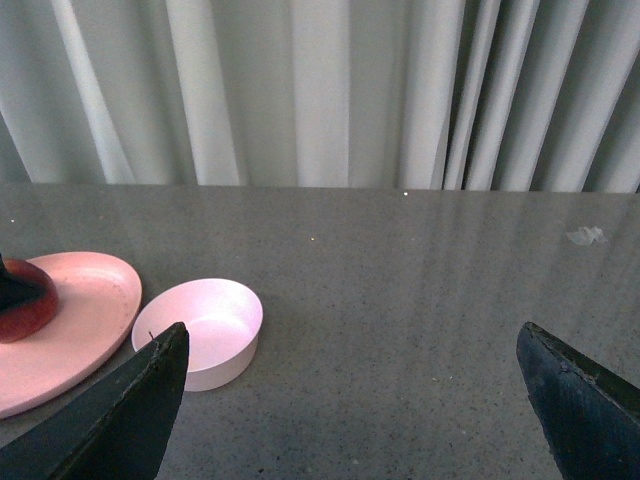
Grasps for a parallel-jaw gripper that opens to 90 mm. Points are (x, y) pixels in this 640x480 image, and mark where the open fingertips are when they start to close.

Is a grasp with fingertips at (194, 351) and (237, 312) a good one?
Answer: No

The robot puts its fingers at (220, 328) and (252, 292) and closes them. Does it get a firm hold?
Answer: Yes

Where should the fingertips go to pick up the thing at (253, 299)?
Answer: [[224, 332], [265, 298]]

